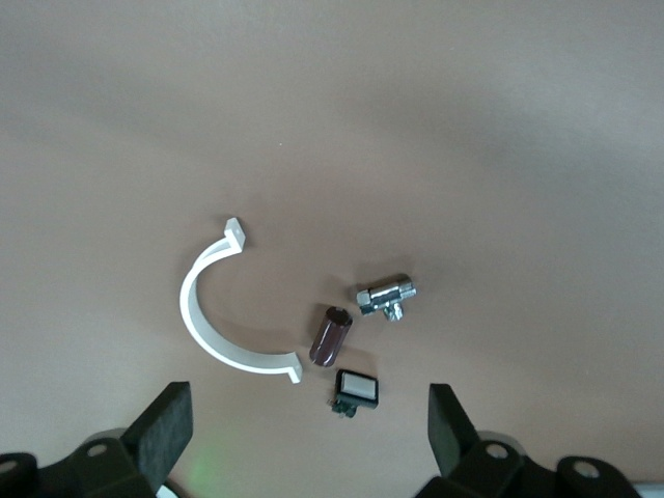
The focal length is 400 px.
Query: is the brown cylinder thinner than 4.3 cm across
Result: Yes
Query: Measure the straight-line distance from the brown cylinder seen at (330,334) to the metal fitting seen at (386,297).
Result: 7.1 cm
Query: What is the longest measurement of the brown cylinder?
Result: 6.7 cm
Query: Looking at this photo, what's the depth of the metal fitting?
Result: 39.5 cm
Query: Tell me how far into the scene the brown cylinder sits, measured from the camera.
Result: 41.4 cm
